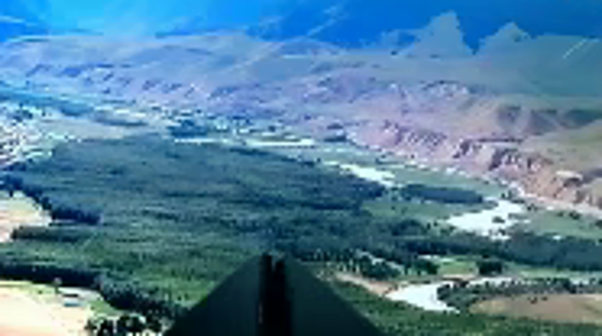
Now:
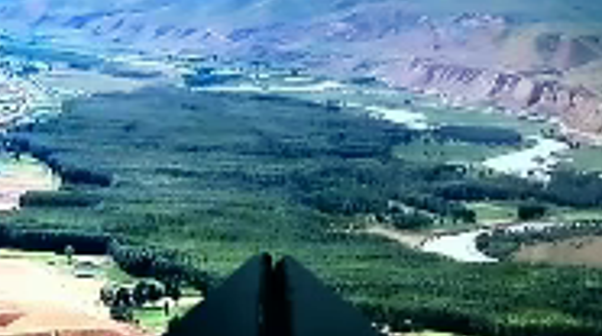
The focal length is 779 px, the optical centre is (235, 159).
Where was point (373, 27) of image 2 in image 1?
[347, 91]
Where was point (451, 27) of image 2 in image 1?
[419, 94]
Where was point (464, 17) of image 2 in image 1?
[431, 86]
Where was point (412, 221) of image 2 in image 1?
[379, 271]
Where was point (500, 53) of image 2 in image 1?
[464, 120]
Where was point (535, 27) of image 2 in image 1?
[497, 98]
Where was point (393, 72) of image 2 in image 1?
[364, 133]
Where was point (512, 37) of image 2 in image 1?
[476, 106]
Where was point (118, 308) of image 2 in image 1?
out of view
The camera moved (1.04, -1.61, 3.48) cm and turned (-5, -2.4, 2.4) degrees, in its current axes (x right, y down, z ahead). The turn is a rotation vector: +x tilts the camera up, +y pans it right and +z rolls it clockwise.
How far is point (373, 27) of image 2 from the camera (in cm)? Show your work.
Same point in image 1: (347, 91)
Lens distortion: small
Without the rotation = (347, 91) rotated by (5, 2.4, -2.4) degrees = (378, 16)
Shift in y = 16 - 27 = -11 px
Pixels from centre = 16 - 159 = -143 px
Depth = (focal length × move down - pixels from centre × move ahead) / shift = (779 × (-1.61) - (-143) × 3.48) / (-11) = (-1254.19 - (-497.64)) / (-11) = -756.55 / (-11) = 68.8 cm
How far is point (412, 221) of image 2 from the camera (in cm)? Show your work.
Same point in image 1: (379, 271)
Lens distortion: small
Without the rotation = (379, 271) rotated by (5, 2.4, -2.4) degrees = (415, 196)
Shift in y = 196 - 221 = -25 px
Pixels from centre = 196 - 159 = 37 px
Depth = (focal length × move down - pixels from centre × move ahead) / shift = (779 × (-1.61) - 37 × 3.48) / (-25) = (-1254.19 - 128.76) / (-25) = -1382.95 / (-25) = 55.3 cm
